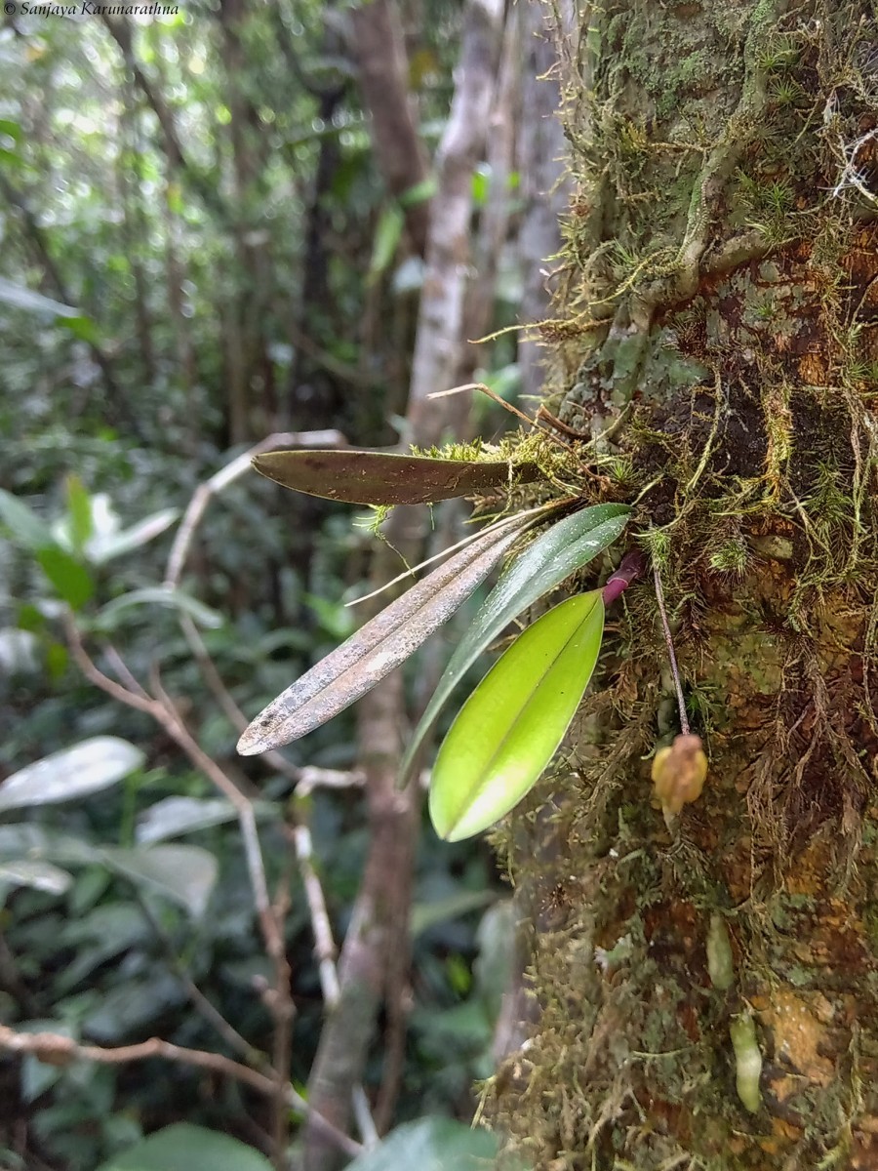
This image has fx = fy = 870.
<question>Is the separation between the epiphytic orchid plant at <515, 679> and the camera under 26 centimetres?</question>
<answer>yep</answer>
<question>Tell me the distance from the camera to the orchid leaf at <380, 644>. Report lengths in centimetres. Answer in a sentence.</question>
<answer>I'd say 16.9 centimetres.</answer>
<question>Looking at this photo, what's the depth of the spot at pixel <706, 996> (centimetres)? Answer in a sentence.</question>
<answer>It's 17.5 centimetres away.</answer>
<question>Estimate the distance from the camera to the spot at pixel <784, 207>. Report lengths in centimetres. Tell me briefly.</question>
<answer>Estimated at 16.7 centimetres.</answer>
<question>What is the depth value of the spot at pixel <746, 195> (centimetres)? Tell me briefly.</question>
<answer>Depth: 16.9 centimetres.</answer>
